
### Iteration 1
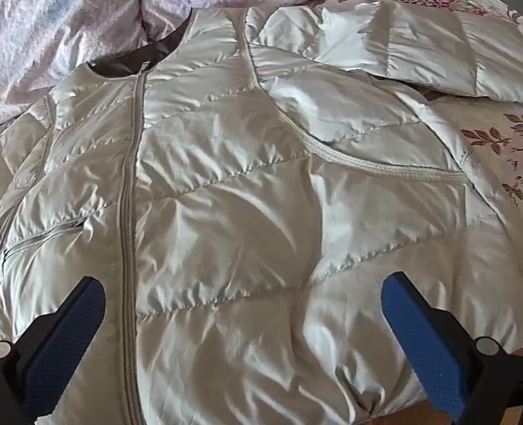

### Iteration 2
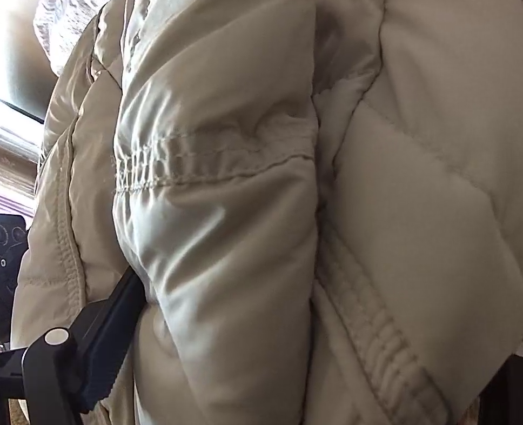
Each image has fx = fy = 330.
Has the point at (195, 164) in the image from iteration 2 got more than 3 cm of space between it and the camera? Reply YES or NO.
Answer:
YES
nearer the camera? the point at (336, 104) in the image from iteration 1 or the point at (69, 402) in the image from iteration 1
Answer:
point at (69, 402) in the image from iteration 1
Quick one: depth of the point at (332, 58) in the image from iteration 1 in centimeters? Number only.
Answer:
31.3
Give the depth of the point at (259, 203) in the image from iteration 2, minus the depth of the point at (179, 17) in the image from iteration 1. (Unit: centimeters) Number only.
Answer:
-41.5
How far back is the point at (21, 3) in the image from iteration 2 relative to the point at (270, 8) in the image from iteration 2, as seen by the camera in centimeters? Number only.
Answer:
45.3
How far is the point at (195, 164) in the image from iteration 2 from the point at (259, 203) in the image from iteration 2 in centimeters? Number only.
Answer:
1.4
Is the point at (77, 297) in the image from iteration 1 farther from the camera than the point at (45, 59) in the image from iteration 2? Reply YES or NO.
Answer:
NO
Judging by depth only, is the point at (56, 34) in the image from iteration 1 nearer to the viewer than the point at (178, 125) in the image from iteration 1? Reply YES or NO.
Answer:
NO
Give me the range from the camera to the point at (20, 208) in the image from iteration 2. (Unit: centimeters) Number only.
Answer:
279.4
